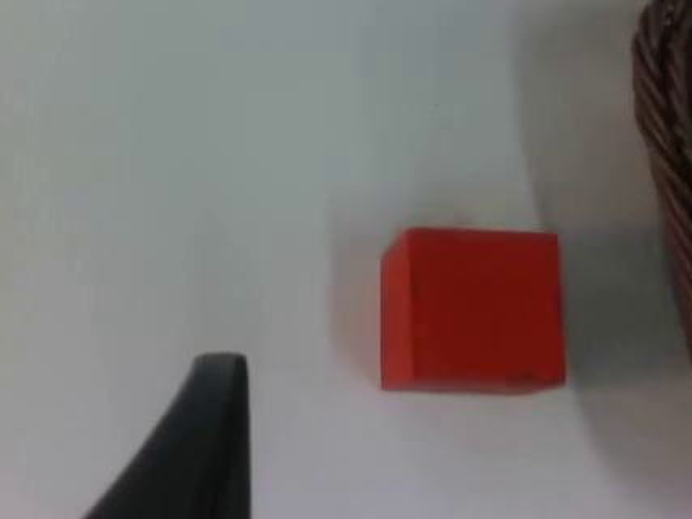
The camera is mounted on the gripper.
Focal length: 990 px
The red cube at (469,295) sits 0.312 m from the camera.
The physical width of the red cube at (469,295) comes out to 0.062 m.
